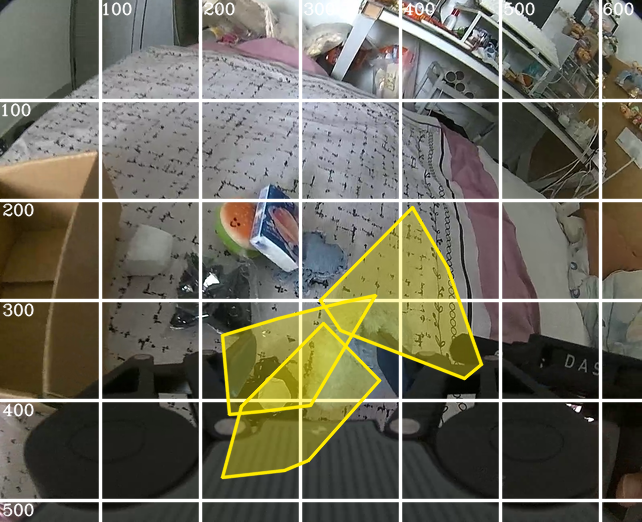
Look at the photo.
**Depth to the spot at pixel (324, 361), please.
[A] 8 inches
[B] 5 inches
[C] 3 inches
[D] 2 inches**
A

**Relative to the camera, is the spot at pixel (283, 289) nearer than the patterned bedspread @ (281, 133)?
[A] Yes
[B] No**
A

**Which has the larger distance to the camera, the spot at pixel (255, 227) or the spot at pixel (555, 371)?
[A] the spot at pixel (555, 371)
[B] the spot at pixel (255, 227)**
B

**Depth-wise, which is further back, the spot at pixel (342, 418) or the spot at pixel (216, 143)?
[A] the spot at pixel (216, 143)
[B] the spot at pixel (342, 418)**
A

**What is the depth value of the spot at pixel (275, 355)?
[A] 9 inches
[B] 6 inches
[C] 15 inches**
A

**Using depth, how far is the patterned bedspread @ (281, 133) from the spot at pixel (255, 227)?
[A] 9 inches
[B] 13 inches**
A

